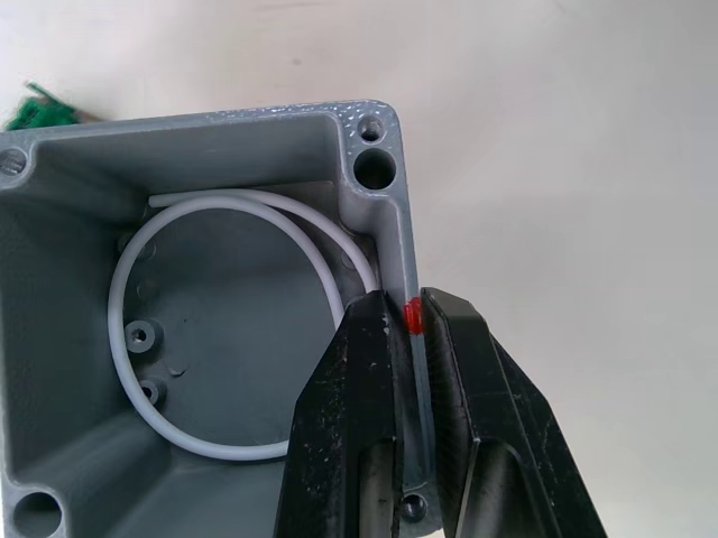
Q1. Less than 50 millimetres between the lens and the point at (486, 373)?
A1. No.

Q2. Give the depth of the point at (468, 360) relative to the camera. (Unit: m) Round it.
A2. About 0.07 metres.

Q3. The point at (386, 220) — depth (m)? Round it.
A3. Maybe 0.09 metres.

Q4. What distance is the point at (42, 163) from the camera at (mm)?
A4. The camera is 79 millimetres from the point at (42, 163).

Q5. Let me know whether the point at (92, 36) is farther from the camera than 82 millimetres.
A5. Yes.

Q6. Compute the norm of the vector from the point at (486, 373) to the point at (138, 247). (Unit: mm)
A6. Approximately 86 millimetres.

